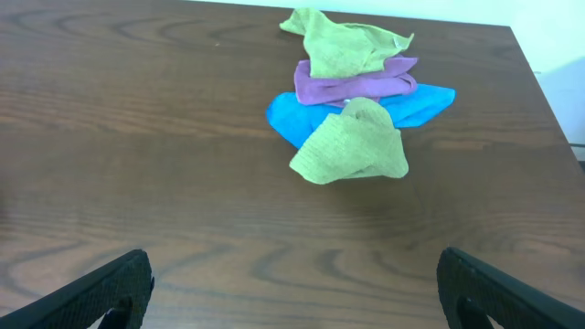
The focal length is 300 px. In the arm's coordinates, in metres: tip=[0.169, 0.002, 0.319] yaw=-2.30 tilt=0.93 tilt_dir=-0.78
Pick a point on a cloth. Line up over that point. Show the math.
Cloth: pixel (352, 149)
Spot straight below the gripper: (273, 312)
Offset right in the image ≈ 0.100 m
Offset up in the image ≈ 0.200 m
Image right, in the arm's axes = (cos(yaw), sin(yaw)) = (cos(-2.30), sin(-2.30)) = (-0.666, -0.746)
Image up, in the arm's axes = (-sin(yaw), cos(yaw)) = (0.746, -0.666)
Move = offset right × image right + offset up × image up = 0.100 × (-0.666, -0.746) + 0.200 × (0.746, -0.666) = (0.083, -0.208) m
New position = tip + move = (0.169, 0.002) + (0.083, -0.208) = (0.252, -0.206) m
Distance to move = √(0.083² + (-0.208)²) = 0.224 m
Lined up before the move (within 0.02 m)? 0.224 ≥ 0.02, so no
